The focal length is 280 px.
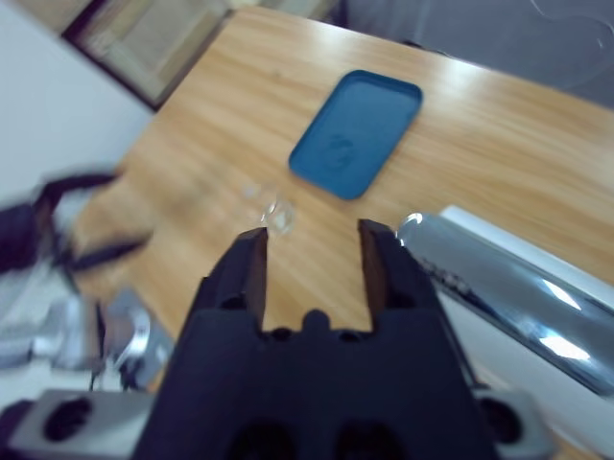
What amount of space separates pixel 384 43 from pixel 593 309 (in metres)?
0.57

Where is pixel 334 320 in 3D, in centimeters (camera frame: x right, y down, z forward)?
(3.0, 11.9, 43.8)

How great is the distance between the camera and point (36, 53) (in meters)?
0.54

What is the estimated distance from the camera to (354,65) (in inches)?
21.87

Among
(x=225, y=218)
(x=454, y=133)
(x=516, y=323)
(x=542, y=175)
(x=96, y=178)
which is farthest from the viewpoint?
(x=225, y=218)

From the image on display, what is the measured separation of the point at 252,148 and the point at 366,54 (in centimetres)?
28.9

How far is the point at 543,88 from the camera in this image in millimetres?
434

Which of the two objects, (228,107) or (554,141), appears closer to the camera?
(554,141)

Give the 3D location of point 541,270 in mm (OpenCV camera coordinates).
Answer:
(154, 19, 193)

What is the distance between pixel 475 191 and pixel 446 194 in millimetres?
40

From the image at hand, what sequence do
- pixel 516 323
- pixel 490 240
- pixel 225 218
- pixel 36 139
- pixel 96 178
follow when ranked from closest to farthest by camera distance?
1. pixel 516 323
2. pixel 490 240
3. pixel 96 178
4. pixel 225 218
5. pixel 36 139

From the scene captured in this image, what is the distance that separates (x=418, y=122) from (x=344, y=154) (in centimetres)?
13.4

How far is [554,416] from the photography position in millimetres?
194

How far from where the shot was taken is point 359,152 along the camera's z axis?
500 mm

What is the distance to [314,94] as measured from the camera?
568 mm

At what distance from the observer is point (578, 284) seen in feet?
0.61

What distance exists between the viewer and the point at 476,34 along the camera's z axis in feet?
4.35

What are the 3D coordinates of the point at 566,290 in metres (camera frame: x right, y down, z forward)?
(0.165, 0.031, 0.184)

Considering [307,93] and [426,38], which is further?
[426,38]

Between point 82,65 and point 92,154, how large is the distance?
0.669ft

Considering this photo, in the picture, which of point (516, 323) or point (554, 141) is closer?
point (516, 323)

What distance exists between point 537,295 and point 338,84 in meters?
0.50

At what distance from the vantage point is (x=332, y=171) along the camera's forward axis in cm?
50.7
